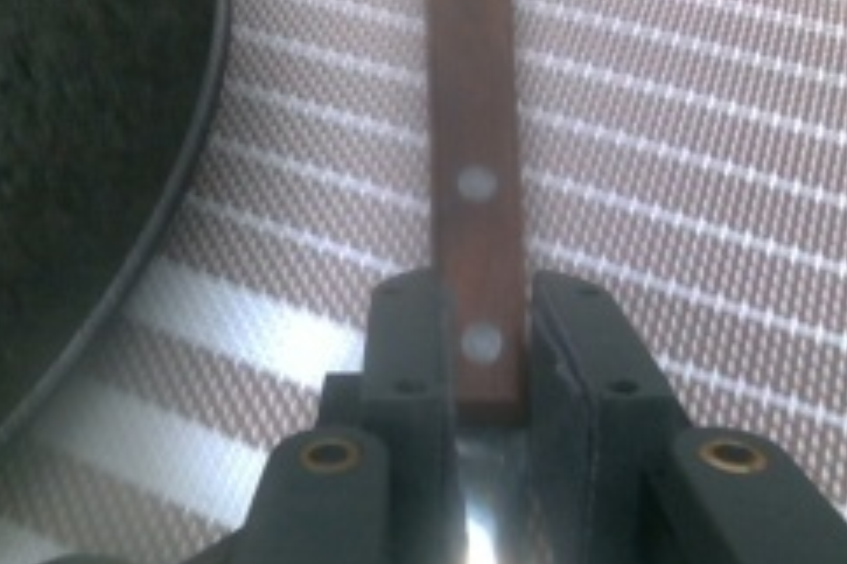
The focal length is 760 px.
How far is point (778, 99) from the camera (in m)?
0.133
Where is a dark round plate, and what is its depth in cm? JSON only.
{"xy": [78, 331], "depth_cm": 9.4}
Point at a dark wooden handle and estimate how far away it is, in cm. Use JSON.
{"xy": [470, 12], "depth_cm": 10.8}
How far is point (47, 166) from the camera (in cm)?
12.1
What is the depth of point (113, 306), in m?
0.096
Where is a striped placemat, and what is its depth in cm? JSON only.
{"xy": [789, 138], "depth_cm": 12.9}
